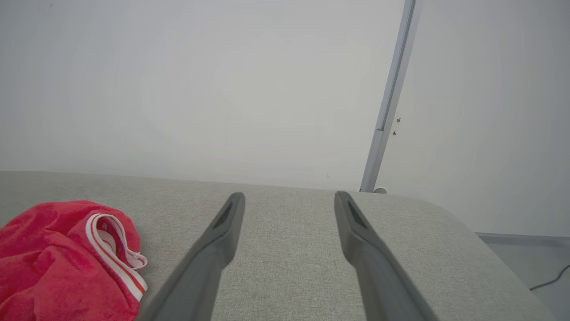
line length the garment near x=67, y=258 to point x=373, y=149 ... 0.640 metres
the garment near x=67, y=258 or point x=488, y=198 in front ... the garment near x=67, y=258
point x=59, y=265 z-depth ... 0.174 metres
